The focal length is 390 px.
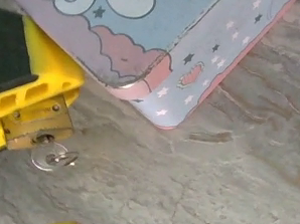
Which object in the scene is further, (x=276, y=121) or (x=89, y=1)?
(x=276, y=121)

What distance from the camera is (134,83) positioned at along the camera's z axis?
6.39 inches

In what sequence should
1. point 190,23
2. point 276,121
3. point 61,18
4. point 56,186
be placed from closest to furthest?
1. point 190,23
2. point 61,18
3. point 276,121
4. point 56,186

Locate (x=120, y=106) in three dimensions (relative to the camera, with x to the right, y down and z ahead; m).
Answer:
(-0.017, -0.004, 0.244)

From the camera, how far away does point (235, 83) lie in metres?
0.225

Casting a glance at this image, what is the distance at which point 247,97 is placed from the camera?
22.0cm

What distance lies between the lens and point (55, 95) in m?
0.202

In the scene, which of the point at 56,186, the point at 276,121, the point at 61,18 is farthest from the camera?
the point at 56,186

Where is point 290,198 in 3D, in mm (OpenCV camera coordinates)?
(72, 45, 197)

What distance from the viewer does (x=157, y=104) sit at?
0.192 m

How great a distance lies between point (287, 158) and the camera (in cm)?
20.3

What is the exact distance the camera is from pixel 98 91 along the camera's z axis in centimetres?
25.2

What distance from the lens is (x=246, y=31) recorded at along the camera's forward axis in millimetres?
204

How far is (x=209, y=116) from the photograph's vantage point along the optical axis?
22.4 centimetres

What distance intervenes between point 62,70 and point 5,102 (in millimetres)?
29

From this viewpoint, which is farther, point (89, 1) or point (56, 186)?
point (56, 186)

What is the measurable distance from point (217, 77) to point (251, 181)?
6.0 cm

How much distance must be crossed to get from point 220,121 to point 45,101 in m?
0.093

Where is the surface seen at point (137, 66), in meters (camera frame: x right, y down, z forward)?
(-0.005, -0.019, 0.163)

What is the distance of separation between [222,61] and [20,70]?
10.0 cm

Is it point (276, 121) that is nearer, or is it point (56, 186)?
point (276, 121)

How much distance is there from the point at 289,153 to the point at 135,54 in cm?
10.0

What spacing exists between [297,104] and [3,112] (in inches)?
5.82
